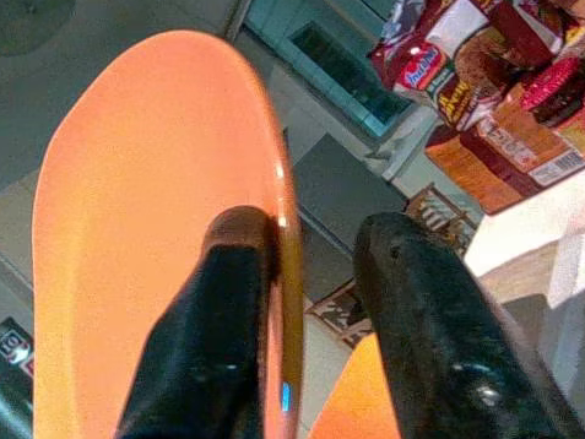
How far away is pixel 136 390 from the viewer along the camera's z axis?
6.6 cm

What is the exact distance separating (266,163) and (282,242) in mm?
17

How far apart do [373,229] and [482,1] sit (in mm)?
461

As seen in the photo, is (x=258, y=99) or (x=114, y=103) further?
(x=114, y=103)

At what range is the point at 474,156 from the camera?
22.99 inches

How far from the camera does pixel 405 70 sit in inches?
22.44

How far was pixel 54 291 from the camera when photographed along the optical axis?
226mm

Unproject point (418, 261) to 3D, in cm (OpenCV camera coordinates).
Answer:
(1.9, 0.6, 7.6)

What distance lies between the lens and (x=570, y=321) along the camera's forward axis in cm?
35.0

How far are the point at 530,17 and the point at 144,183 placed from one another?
43.5 centimetres

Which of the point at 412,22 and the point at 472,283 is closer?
the point at 472,283

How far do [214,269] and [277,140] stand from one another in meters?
0.04

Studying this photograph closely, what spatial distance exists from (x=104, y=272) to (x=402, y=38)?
1.553 ft

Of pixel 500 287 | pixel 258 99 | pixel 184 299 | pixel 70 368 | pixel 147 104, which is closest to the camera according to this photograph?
pixel 184 299

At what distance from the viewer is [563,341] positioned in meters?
0.34

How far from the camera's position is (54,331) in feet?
0.73

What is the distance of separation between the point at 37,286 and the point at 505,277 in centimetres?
40.7

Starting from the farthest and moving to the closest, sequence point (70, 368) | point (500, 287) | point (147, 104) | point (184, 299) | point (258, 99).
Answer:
point (500, 287)
point (70, 368)
point (147, 104)
point (258, 99)
point (184, 299)

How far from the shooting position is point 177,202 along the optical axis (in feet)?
0.55

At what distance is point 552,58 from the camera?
1.561 ft

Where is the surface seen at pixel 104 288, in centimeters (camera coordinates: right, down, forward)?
(-7.8, 2.8, 20.6)

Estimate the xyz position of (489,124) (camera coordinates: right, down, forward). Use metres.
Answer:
(0.216, -0.105, 0.542)

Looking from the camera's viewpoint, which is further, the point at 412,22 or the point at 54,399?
the point at 412,22
